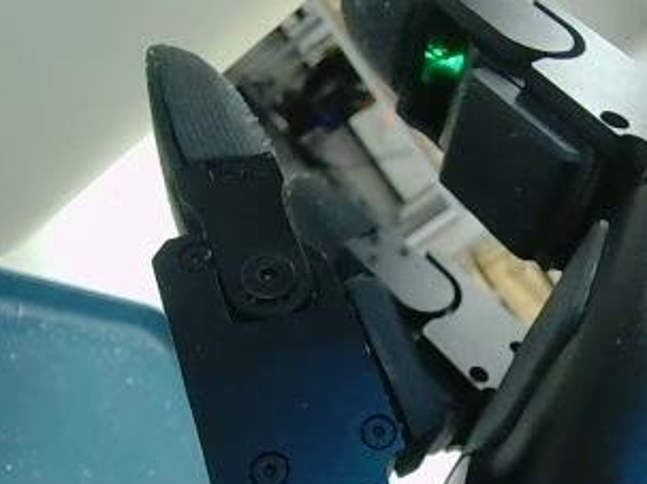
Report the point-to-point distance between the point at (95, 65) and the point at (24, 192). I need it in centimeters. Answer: 5.2cm or so.
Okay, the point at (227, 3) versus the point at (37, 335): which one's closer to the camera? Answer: The closer one is the point at (227, 3).
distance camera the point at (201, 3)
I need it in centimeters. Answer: Looks like 22.3cm.
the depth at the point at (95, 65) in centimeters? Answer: The depth is 22.6cm.
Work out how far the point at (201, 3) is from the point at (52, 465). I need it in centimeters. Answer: Around 16.0cm.
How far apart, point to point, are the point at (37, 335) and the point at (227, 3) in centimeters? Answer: I get 14.1cm.
